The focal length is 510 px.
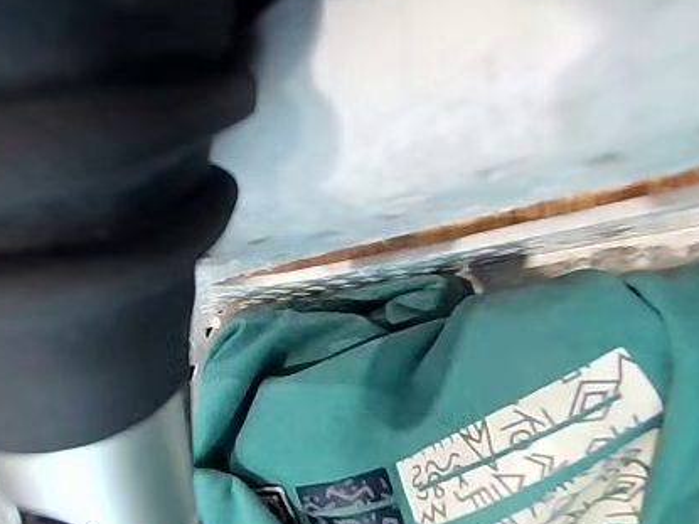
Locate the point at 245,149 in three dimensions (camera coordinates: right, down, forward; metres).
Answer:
(-0.013, -0.014, 0.064)

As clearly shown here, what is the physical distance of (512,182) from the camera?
0.067 meters

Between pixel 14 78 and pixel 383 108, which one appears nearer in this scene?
pixel 14 78

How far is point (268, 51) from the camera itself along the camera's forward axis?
2.08 inches

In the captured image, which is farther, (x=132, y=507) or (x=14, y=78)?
(x=132, y=507)

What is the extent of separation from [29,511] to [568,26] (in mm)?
86

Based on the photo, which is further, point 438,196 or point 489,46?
point 438,196

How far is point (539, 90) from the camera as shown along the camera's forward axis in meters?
0.052

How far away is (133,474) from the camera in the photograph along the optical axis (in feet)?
0.223

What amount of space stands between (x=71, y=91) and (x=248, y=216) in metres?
0.041

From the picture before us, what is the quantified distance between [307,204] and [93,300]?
3.3cm

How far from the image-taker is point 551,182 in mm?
68

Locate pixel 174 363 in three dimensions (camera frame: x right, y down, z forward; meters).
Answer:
(-0.022, 0.013, 0.063)

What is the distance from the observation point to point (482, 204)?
7.6 centimetres

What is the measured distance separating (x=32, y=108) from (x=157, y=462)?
5.1cm

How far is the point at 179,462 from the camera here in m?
0.074

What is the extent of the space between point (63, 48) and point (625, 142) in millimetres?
58

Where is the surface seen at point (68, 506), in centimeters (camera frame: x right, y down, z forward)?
(-3.7, 3.2, 6.6)

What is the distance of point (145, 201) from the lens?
0.047m

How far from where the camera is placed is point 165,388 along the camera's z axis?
64 millimetres
